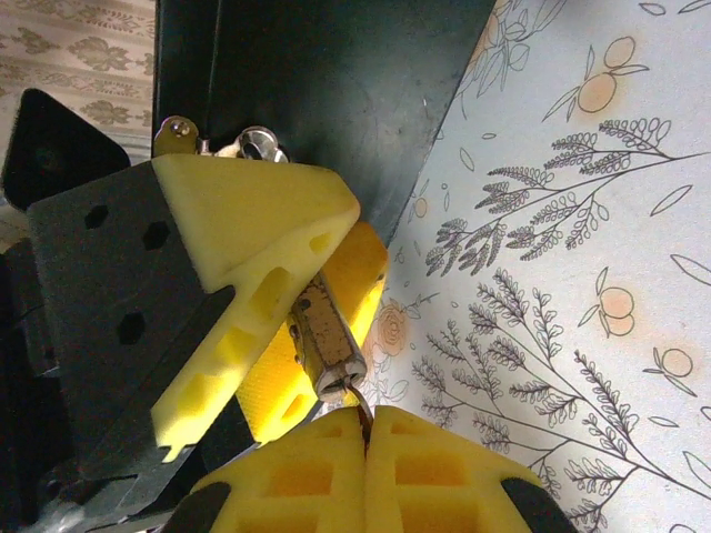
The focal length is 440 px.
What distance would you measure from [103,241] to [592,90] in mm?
133

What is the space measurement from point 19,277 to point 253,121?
7.0 centimetres

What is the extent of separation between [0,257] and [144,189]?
0.148 ft

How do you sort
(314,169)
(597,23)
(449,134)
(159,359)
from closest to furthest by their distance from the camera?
(159,359), (314,169), (597,23), (449,134)

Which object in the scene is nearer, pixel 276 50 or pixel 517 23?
pixel 276 50

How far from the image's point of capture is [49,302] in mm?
81

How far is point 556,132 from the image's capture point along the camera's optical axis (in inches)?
5.37

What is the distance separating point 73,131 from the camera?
139mm

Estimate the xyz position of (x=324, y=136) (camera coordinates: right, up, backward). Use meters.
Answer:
(-0.010, 0.040, -0.134)

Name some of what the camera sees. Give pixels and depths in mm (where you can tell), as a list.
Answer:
- key [363,414]: 86 mm
- small brass padlock [330,334]: 89 mm
- dark blue box [334,90]

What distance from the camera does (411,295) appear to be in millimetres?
209

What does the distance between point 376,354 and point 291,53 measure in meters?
0.165

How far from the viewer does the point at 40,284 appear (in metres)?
0.083

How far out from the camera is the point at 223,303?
74 mm

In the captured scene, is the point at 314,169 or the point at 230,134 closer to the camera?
the point at 314,169

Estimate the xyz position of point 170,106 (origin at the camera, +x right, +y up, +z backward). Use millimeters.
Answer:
(-51, 44, -118)

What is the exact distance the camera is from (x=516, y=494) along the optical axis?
0.193 ft

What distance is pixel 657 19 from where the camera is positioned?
0.360 ft
